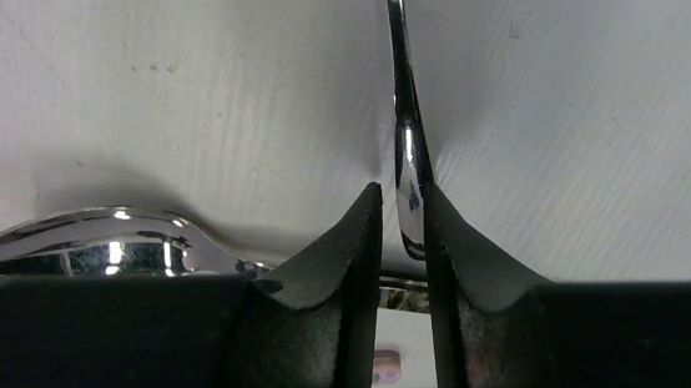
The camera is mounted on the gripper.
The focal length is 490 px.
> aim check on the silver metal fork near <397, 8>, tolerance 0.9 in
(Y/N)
N
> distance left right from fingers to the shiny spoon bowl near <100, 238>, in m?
Best guess: 0.088 m to the left.
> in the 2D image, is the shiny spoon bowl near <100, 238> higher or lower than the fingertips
In the 2D image, the shiny spoon bowl near <100, 238> appears lower than the fingertips.
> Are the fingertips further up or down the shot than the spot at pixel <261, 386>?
The fingertips are further up in the shot.
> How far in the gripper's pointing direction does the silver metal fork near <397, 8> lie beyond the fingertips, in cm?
Roughly 2.4 cm.
